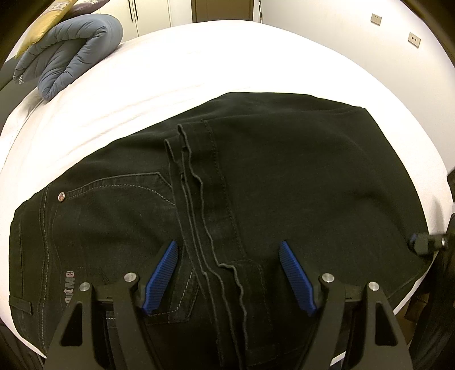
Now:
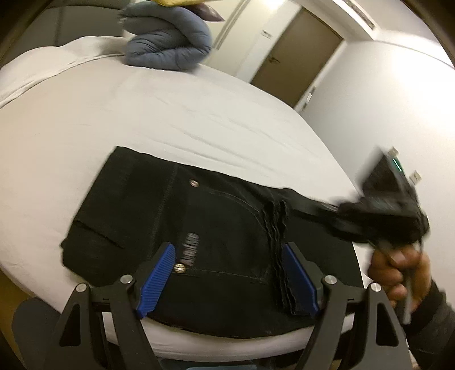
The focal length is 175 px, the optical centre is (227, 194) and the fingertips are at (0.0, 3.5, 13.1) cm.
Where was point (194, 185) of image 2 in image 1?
[61, 199]
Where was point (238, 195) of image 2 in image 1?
[113, 172]
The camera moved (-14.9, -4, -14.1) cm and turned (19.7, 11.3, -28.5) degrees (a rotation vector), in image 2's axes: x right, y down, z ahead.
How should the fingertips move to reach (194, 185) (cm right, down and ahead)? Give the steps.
Match in image 1: (61, 199)
Lens distortion: too large to triangulate
Depth by eye ≈ 24.5 cm
Right of the camera = (x - centre x) · depth / focal length = (194 - 227) · 24.5 / 175 = -4.6 cm
Down from the camera = (y - centre y) · depth / focal length = (185 - 194) · 24.5 / 175 = -1.3 cm
From the fingertips = (right, down, depth) - fingertips = (-4.6, -1.3, 24.5) - (0.0, 3.5, 13.1) = (-4.6, -4.8, 11.4) cm
Is that point where the fingertips would close? no
